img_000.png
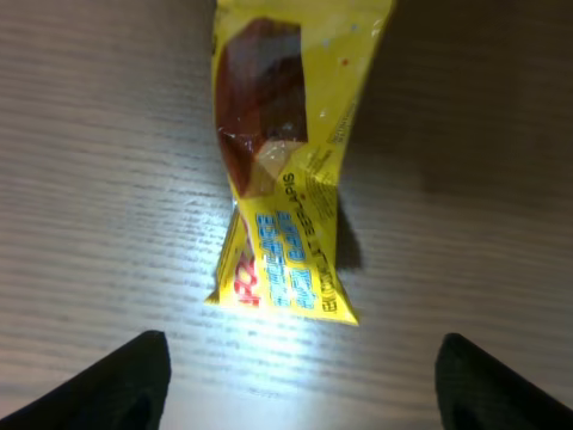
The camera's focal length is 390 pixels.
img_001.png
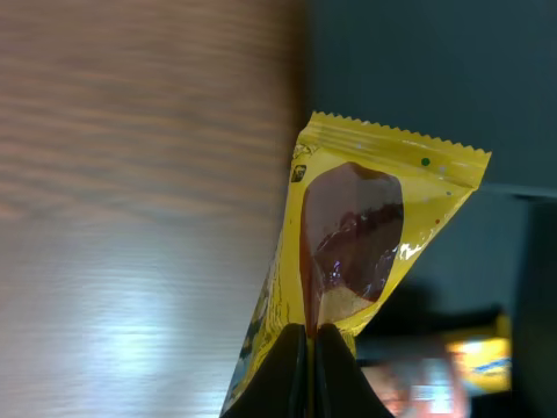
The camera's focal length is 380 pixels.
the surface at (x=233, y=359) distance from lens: 27.3 centimeters
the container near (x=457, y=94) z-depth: 21.1 centimeters
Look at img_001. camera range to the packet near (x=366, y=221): 10.0 centimeters
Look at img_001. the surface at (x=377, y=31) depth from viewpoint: 22.8 centimeters
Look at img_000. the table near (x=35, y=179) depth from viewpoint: 14.1 centimeters
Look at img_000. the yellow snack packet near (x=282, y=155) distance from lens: 11.4 centimeters
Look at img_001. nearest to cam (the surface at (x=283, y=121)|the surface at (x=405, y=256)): The surface at (x=405, y=256)
